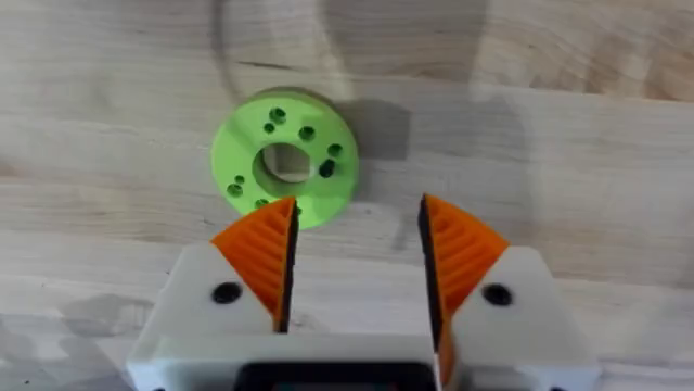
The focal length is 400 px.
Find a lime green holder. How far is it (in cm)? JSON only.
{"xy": [283, 117], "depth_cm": 22.8}
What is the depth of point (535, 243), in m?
0.28
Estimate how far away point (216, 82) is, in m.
0.23
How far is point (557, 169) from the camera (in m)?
0.26
